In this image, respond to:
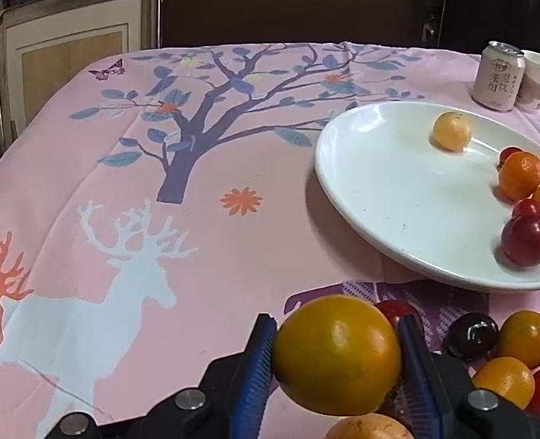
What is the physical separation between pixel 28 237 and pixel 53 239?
0.090ft

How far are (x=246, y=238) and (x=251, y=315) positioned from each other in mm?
68

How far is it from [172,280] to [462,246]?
0.690 feet

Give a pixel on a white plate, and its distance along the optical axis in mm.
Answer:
(405,192), 318 mm

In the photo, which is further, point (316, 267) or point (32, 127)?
point (32, 127)

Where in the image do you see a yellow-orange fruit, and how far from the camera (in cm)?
[338,355], 9.6 cm

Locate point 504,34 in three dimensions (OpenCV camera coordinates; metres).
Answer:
(0.714, -0.600, 0.980)

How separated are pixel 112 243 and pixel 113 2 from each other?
105.3 cm

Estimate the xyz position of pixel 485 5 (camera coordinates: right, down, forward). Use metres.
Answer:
(0.624, -0.665, 0.935)

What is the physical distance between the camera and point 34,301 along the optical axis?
23.7 centimetres

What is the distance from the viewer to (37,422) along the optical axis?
6.88 inches

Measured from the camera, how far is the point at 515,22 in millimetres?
950

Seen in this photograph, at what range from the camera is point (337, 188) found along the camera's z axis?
286mm

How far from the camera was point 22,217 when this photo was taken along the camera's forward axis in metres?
0.297

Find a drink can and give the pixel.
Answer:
(498, 75)

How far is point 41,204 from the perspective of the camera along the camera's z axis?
31.0 centimetres

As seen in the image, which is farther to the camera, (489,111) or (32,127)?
(489,111)

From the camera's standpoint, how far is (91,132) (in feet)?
1.341

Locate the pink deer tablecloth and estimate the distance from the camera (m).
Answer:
(85, 256), 0.269 m

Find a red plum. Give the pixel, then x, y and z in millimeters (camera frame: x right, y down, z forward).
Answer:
(528, 240), at (176, 14, 228)

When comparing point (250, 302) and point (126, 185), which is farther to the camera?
point (126, 185)

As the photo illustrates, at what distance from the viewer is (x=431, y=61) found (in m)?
0.590
